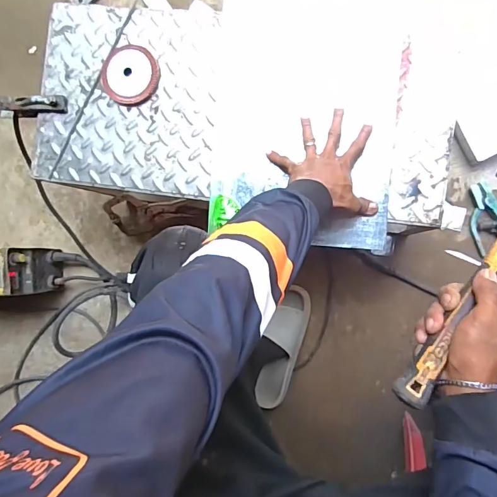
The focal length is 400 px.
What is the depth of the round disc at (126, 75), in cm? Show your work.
Edge pixels: (130, 44), (130, 107)
Actual span ≈ 10.2 cm
Apparent span = 107 − 44 = 63 px
Depth = focal length × actual span ÷ apparent span = 400 × 10.2 ÷ 63 = 64.8 cm
